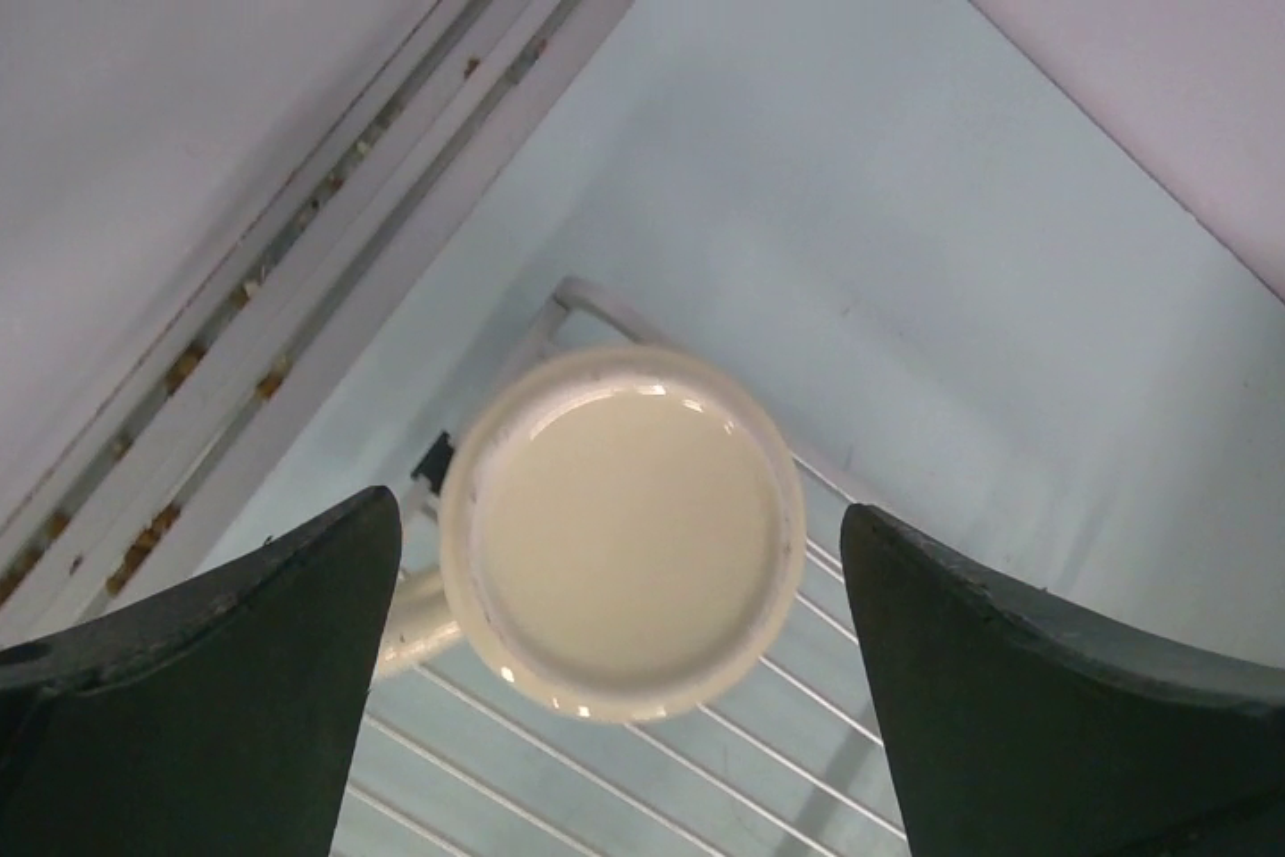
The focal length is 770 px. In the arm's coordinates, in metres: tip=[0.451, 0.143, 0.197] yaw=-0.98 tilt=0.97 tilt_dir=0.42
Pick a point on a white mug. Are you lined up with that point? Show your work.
White mug: pixel (613, 584)
Where the gripper would land if lowered vertically: (572, 513)
Gap right in the image ≈ 0.011 m
Gap up in the image ≈ -0.019 m
Image right, in the arm's axes = (cos(yaw), sin(yaw)) = (cos(-0.98), sin(-0.98)) = (0.557, -0.830)
Image up, in the arm's axes = (-sin(yaw), cos(yaw)) = (0.830, 0.557)
Move = gap right · image right + gap up · image up = 0.011 · (0.557, -0.830) + (-0.019) · (0.830, 0.557) = (-0.010, -0.020) m
Target = tip + move = (0.451, 0.143) + (-0.010, -0.020) = (0.441, 0.123) m
Distance to move = √((-0.010)² + (-0.020)²) = 0.022 m
Lined up (within 0.02 m)? 0.022 ≥ 0.02, so no
